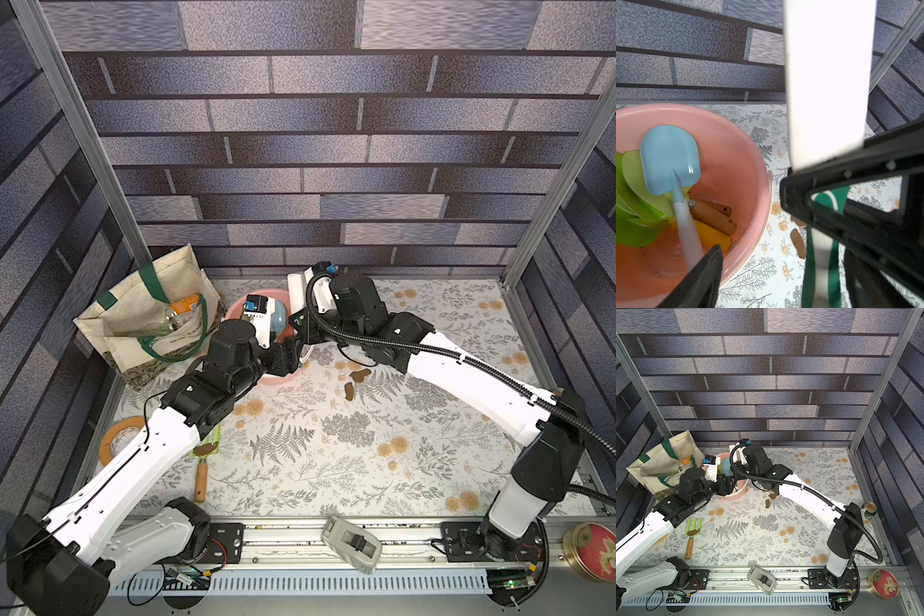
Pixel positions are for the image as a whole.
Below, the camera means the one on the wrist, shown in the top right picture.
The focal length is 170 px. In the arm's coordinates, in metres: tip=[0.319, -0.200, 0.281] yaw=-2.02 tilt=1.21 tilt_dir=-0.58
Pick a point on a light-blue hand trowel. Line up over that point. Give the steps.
Light-blue hand trowel: at (670, 157)
Spot straight below the gripper: (781, 251)
Error right in the picture ≈ -0.117 m
Error up in the picture ≈ 0.121 m
Picture right, in the arm's axes = (cos(yaw), sin(yaw)) = (cos(-2.02), sin(-2.02)) = (-0.434, -0.901)
Picture up, in the arm's axes = (-sin(yaw), cos(yaw)) = (0.901, -0.434)
Move = error right * picture right + error up * picture up = -0.117 * (-0.434, -0.901) + 0.121 * (0.901, -0.434) = (0.160, 0.053) m
New position = tip + move = (0.319, -0.200) + (0.160, 0.053) = (0.479, -0.147) m
Distance to move = sqrt(0.160^2 + 0.053^2) = 0.169 m
Lined up before the move (within 0.02 m)? 0.169 >= 0.02, so no
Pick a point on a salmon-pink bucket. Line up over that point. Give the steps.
Salmon-pink bucket: at (751, 149)
Spot straight below the gripper: (781, 251)
Error right in the picture ≈ -0.016 m
Error up in the picture ≈ 0.131 m
Picture right, in the arm's axes = (cos(yaw), sin(yaw)) = (cos(-2.02), sin(-2.02)) = (-0.434, -0.901)
Picture up, in the arm's axes = (-sin(yaw), cos(yaw)) = (0.901, -0.434)
Move = error right * picture right + error up * picture up = -0.016 * (-0.434, -0.901) + 0.131 * (0.901, -0.434) = (0.125, -0.042) m
New position = tip + move = (0.319, -0.200) + (0.125, -0.042) = (0.444, -0.242) m
Distance to move = sqrt(0.125^2 + (-0.042)^2) = 0.132 m
Lined up before the move (within 0.02 m)? 0.132 >= 0.02, so no
